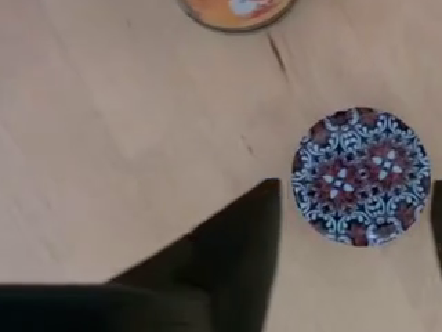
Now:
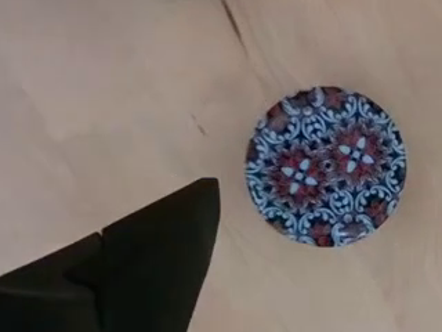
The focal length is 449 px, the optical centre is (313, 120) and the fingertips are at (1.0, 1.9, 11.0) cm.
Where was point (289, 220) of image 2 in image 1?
[329, 222]
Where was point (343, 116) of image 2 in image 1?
[375, 132]
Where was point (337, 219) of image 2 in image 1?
[371, 221]
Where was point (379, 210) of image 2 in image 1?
[407, 214]
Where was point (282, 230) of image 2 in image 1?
[322, 230]
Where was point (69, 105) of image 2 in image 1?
[138, 128]
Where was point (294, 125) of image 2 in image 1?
[334, 139]
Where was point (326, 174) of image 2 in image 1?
[361, 182]
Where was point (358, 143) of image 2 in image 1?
[388, 154]
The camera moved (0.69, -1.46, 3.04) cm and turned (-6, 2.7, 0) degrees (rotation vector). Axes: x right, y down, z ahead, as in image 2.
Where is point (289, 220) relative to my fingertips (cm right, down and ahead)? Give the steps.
Match in image 1: (329, 222)
Lens distortion: small
Corrected for the turn = (329, 222) rotated by (6, -2.7, 0) degrees = (308, 173)
Shift in y = 173 - 220 = -47 px
Pixels from centre = 173 - 120 = 53 px
Depth = (focal length * move down - pixels from centre * move ahead) / shift = (449 * (-1.46) - 53 * 3.04) / (-47) = (-655.54 - 161.12) / (-47) = -816.66 / (-47) = 17.4 cm
Right of the camera = (x - centre x) * depth / focal length = (289 - 313) * 17.4 / 449 = -0.9 cm
Down from the camera = (y - centre y) * depth / focal length = (220 - 120) * 17.4 / 449 = 3.9 cm
From the fingertips = (right, down, depth) - fingertips = (-0.9, 3.9, 17.4) - (1.0, 1.9, 11.0) = (-1.9, 2.0, 6.4) cm
Between the fingers? no
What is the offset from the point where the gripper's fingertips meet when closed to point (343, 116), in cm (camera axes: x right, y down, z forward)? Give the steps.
Match in image 1: (375, 132)
Lens distortion: small
Corrected for the turn = (375, 132) rotated by (6, -2.7, 0) degrees = (354, 85)
Shift in y = 85 - 116 = -31 px
Pixels from centre = 85 - 120 = -35 px
Depth = (focal length * move down - pixels from centre * move ahead) / shift = (449 * (-1.46) - (-35) * 3.04) / (-31) = (-655.54 - (-106.4)) / (-31) = -549.14 / (-31) = 17.7 cm
Right of the camera = (x - centre x) * depth / focal length = (343 - 313) * 17.7 / 449 = 1.2 cm
Down from the camera = (y - centre y) * depth / focal length = (116 - 120) * 17.7 / 449 = -0.2 cm
From the fingertips = (right, down, depth) - fingertips = (1.2, -0.2, 17.7) - (1.0, 1.9, 11.0) = (0.2, -2.1, 6.7) cm
Between the fingers? no
